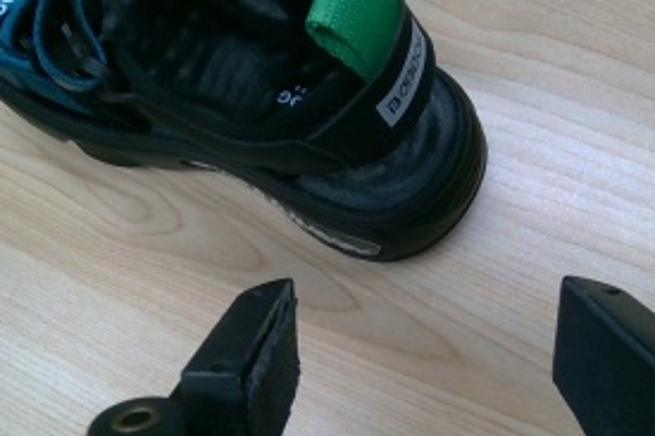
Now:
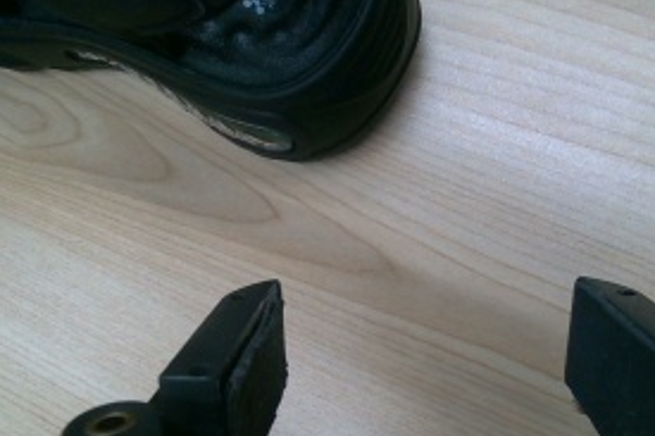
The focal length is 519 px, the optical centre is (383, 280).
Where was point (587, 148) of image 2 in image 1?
[617, 261]
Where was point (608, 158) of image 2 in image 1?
[635, 270]
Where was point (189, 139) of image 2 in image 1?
[280, 235]
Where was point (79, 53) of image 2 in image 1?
[193, 162]
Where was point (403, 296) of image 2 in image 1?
[466, 379]
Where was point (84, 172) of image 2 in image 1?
[185, 259]
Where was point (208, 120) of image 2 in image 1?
[308, 227]
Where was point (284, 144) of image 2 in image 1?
[373, 251]
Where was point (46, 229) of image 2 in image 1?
[149, 308]
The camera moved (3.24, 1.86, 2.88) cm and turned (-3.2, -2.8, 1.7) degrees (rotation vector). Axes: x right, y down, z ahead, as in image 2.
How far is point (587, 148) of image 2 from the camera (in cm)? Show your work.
Same point in image 1: (617, 261)
Lens distortion: small
Without the rotation = (617, 261) rotated by (3.2, 2.8, -1.7) degrees = (648, 224)
Shift in y = 224 - 148 = 76 px
Pixels from centre = 224 - 280 = -56 px
Depth = (focal length × move down - pixels from centre × move ahead) / shift = (519 × 1.86 - (-56) × 2.88) / 76 = (965.34 - (-161.28)) / 76 = 1126.62 / 76 = 14.8 cm
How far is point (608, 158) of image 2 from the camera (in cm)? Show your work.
Same point in image 1: (635, 270)
Lens distortion: small
Without the rotation = (635, 270) rotated by (3.2, 2.8, -1.7) degrees = (667, 232)
Shift in y = 232 - 158 = 74 px
Pixels from centre = 232 - 280 = -48 px
Depth = (focal length × move down - pixels from centre × move ahead) / shift = (519 × 1.86 - (-48) × 2.88) / 74 = (965.34 - (-138.24)) / 74 = 1103.58 / 74 = 14.9 cm
